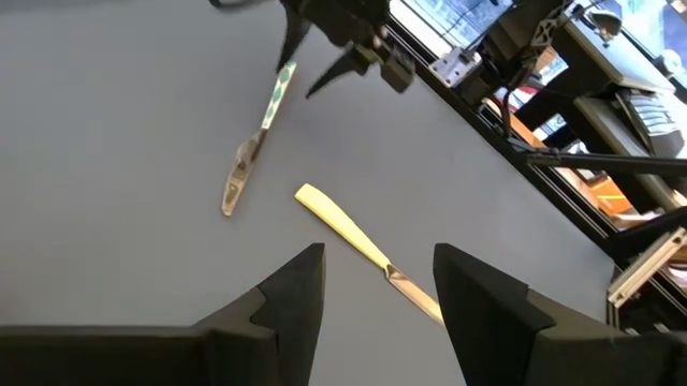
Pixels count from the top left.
Is the surface at 183,182 less than 20cm away from where the picture was taken? True or false?
False.

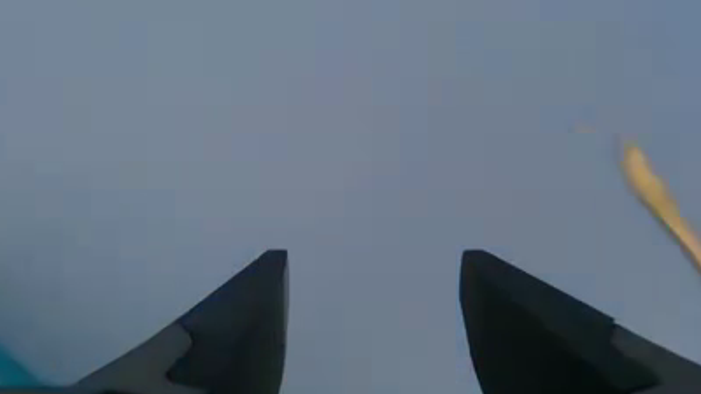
Is the surface at 430,226 less than 17cm away from where the picture was taken? True or false?
False.

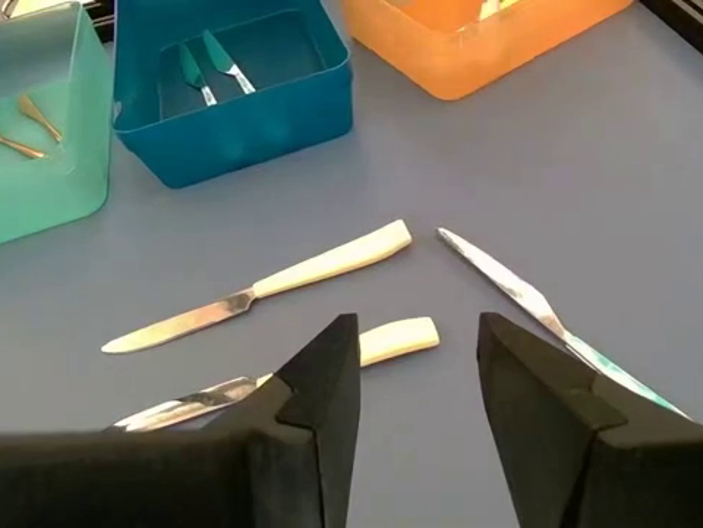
Is the surface at 527,468 less than 6cm away from where the picture was taken? True or false?
False.

